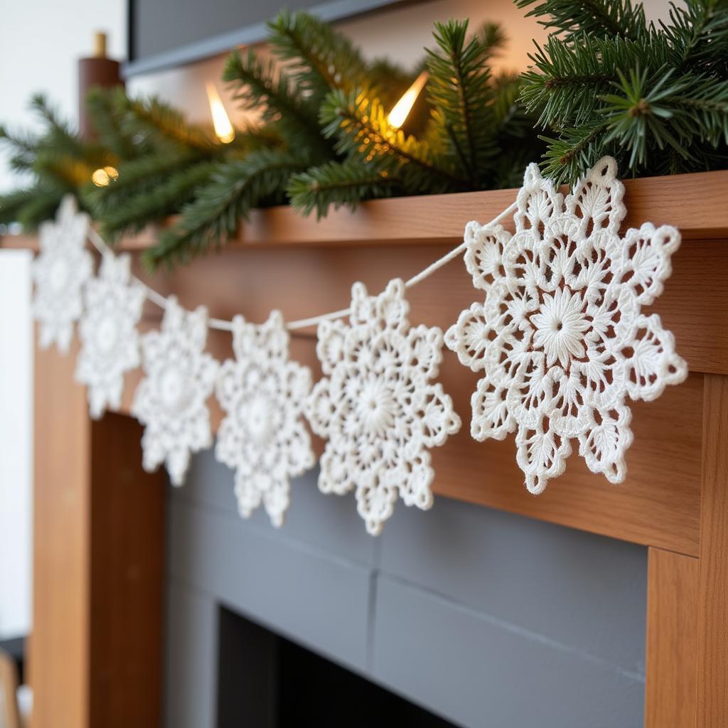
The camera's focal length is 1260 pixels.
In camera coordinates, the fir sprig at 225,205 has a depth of 77 cm.
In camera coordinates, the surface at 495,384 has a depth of 64 cm.
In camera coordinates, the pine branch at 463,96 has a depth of 67 cm.
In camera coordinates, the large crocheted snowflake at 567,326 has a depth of 61 cm.
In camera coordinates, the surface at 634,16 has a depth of 60 cm.
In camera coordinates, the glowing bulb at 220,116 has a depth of 86 cm.
